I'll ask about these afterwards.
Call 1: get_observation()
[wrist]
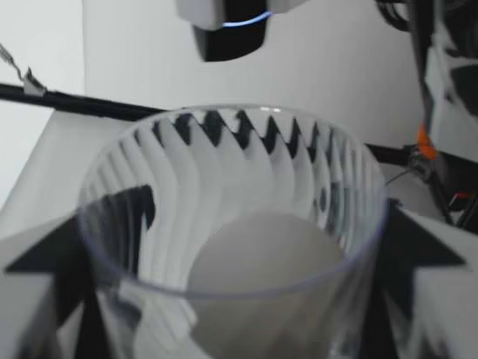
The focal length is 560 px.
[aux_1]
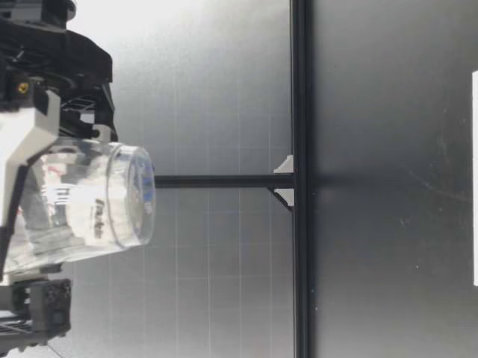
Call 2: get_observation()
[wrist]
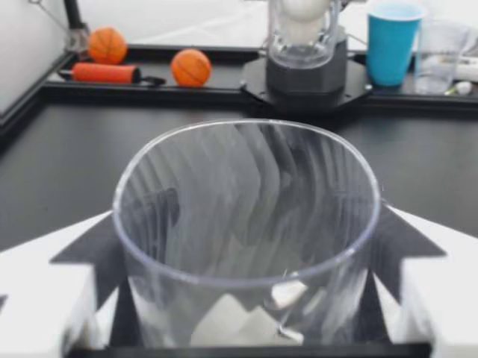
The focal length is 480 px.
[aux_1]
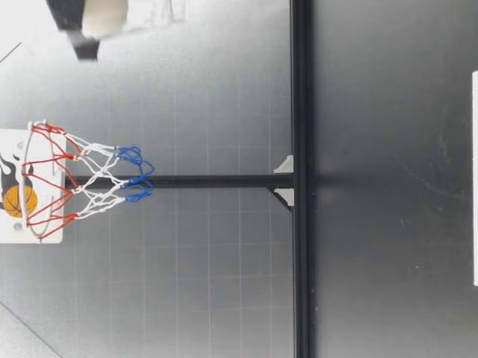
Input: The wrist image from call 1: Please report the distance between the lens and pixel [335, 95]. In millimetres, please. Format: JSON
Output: {"estimate_mm": 834}
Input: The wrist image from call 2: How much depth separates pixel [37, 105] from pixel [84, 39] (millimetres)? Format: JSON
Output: {"estimate_mm": 134}
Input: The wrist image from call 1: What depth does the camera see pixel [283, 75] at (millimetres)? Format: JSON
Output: {"estimate_mm": 818}
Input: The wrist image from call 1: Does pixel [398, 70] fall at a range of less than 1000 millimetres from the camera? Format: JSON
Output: {"estimate": true}
